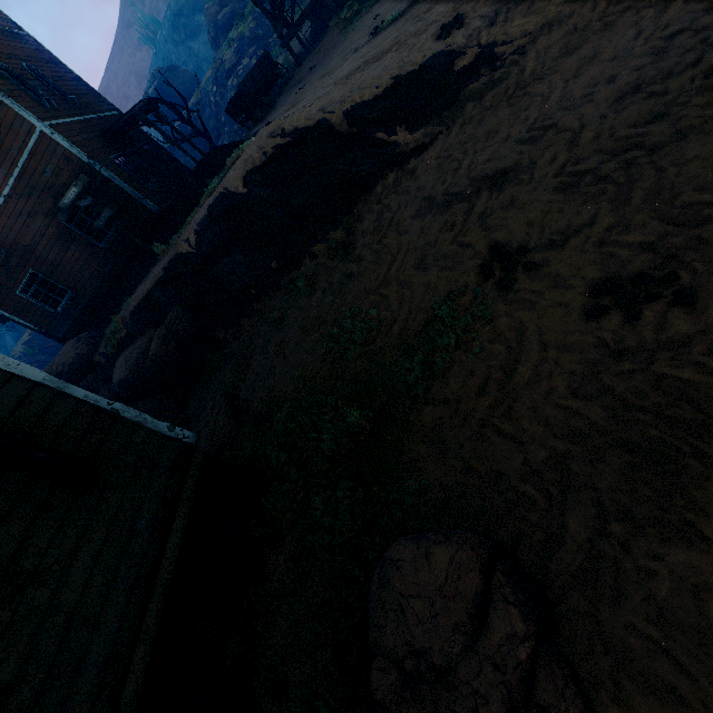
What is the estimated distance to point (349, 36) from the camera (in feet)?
46.8

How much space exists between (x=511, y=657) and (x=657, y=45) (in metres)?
6.30

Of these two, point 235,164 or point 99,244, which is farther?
point 99,244

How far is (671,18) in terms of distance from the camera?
4191 millimetres

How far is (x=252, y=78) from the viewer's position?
16.8 meters

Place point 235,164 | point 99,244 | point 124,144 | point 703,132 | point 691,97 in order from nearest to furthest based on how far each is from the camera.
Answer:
1. point 703,132
2. point 691,97
3. point 235,164
4. point 99,244
5. point 124,144

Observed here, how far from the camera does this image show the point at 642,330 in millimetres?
2654

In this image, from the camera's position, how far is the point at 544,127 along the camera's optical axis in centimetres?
486

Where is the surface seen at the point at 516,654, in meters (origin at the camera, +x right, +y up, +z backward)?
(0.89, -1.66, -1.99)

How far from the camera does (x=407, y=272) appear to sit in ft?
17.5

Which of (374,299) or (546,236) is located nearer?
(546,236)

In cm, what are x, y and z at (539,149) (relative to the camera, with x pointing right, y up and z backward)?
(241, 271, -468)

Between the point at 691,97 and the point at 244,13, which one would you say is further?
the point at 244,13

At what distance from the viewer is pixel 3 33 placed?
14.2m

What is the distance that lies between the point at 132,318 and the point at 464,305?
1097cm

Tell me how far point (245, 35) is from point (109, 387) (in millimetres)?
30496

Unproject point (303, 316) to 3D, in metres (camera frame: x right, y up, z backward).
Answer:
(-1.08, 0.81, -7.29)

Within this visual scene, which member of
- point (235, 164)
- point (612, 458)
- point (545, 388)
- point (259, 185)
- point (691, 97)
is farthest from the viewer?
point (235, 164)

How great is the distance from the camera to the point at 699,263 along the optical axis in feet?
8.57

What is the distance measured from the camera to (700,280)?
8.44 feet

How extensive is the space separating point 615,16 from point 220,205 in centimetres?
861

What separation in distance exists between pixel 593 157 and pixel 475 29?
16.4ft

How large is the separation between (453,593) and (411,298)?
3.57 metres
